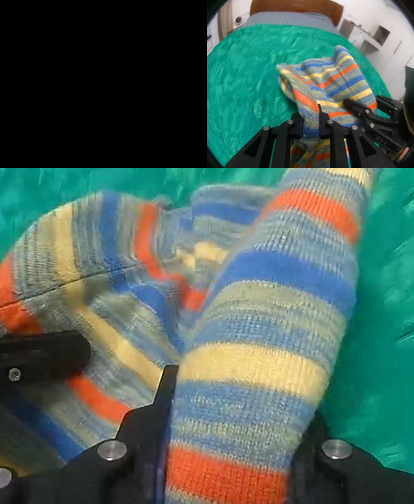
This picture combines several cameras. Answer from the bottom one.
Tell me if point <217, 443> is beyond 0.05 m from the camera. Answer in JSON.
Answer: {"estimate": true}
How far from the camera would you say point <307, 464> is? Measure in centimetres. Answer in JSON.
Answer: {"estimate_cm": 8.1}
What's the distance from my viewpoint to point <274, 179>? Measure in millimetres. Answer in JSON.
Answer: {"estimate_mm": 314}
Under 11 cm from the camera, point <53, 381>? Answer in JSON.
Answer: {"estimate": false}
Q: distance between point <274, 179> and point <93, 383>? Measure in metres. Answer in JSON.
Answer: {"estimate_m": 0.248}
